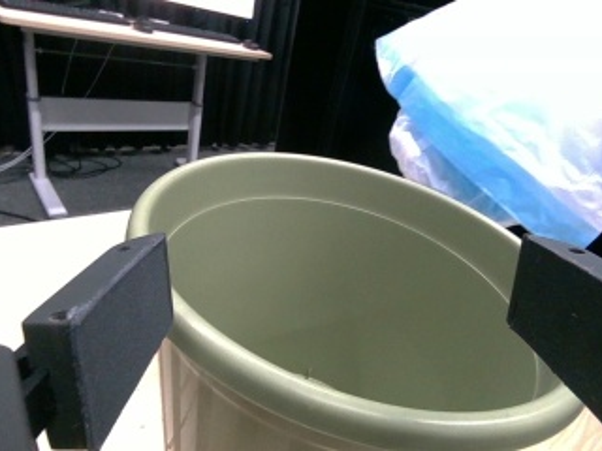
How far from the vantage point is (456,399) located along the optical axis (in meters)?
0.218

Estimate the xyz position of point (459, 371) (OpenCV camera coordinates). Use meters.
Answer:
(0.089, 0.082, 0.226)

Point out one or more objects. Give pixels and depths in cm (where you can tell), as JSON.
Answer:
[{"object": "bin", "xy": [348, 311], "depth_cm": 28.6}, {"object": "bag", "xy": [555, 104]}]

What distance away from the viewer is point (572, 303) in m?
0.081

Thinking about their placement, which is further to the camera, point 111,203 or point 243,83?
point 243,83

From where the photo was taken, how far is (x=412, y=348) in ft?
0.853

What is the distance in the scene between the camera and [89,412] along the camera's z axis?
0.064 meters

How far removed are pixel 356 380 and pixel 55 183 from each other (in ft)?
6.705

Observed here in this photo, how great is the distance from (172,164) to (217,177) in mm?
2279

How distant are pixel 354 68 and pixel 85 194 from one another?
52.45 inches

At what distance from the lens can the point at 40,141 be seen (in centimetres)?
174.1

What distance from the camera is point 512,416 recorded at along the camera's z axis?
100mm

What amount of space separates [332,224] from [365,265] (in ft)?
0.122

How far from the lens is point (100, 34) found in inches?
56.41

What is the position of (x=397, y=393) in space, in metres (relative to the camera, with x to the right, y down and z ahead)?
(0.061, 0.107, 0.257)

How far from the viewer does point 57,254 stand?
447 mm

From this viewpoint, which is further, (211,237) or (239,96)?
(239,96)

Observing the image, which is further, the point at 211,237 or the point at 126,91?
the point at 126,91
